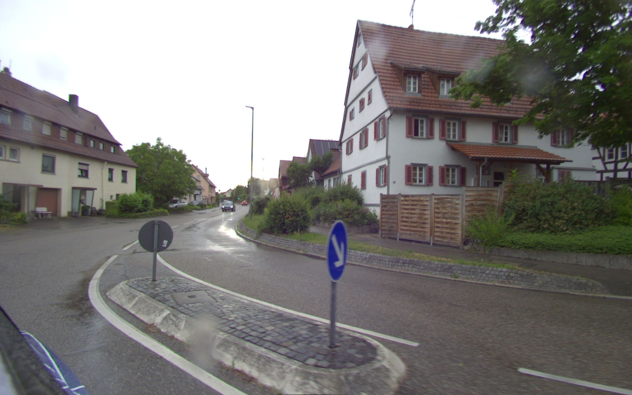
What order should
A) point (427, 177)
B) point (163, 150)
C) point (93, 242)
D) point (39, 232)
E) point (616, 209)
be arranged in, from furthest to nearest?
point (163, 150), point (39, 232), point (427, 177), point (93, 242), point (616, 209)

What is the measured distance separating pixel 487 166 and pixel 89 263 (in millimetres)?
16331

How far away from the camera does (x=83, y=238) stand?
49.2 feet

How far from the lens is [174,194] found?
43726 millimetres

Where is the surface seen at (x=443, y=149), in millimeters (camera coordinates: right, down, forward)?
(6884, -2350, 17054)

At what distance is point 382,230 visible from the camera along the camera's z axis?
47.9 feet

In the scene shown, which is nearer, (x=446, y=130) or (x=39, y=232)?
(x=446, y=130)

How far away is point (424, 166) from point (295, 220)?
7347mm

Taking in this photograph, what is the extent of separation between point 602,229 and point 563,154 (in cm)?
1135

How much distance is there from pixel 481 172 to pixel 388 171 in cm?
426

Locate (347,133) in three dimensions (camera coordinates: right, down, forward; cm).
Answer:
(264, -450, 2413)

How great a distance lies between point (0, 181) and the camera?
20.5 meters

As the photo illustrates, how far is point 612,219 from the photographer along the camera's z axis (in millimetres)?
9540

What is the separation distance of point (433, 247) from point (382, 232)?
3979 mm

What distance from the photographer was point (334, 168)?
1156 inches

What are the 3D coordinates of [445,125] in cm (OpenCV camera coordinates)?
(698, -355, 1699)

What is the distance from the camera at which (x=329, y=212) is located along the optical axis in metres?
18.5

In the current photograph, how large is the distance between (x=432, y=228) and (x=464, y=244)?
145cm

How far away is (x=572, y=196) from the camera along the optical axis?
9588 millimetres

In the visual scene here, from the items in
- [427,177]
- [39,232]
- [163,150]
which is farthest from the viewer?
[163,150]

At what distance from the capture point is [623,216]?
9396 mm

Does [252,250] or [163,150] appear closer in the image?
[252,250]

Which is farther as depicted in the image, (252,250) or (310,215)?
(310,215)
